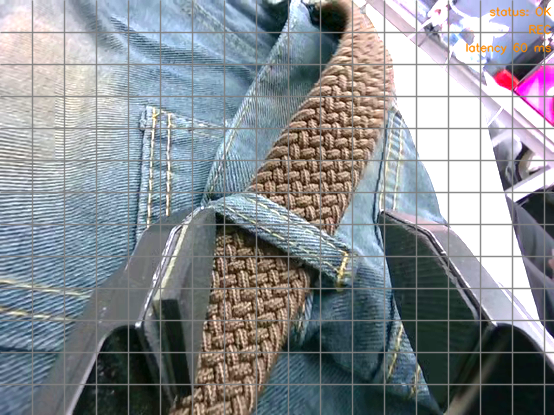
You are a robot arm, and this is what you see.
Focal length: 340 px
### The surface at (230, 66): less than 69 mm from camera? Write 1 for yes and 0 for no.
0

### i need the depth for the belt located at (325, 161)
105 mm.

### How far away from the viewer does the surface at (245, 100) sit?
141 mm.

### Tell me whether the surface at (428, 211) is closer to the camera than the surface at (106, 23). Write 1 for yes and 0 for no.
0

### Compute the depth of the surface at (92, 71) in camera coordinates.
123 mm.

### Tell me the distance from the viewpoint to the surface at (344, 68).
121 mm.

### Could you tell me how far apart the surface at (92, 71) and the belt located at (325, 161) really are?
91 mm.

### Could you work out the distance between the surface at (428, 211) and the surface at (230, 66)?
122 mm.

